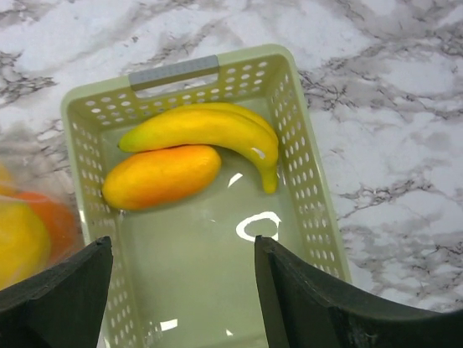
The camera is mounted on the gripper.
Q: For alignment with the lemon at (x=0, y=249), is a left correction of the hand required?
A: yes
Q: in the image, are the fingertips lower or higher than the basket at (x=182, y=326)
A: higher
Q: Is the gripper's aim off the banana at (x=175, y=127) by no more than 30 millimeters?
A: no
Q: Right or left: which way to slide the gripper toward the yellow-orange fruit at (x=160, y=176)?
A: left
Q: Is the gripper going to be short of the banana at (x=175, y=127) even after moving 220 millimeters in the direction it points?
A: no
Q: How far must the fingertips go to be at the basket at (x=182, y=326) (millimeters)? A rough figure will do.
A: approx. 226 millimeters
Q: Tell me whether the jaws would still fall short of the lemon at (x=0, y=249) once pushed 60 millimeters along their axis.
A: no
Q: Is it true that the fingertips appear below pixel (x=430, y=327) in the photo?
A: no
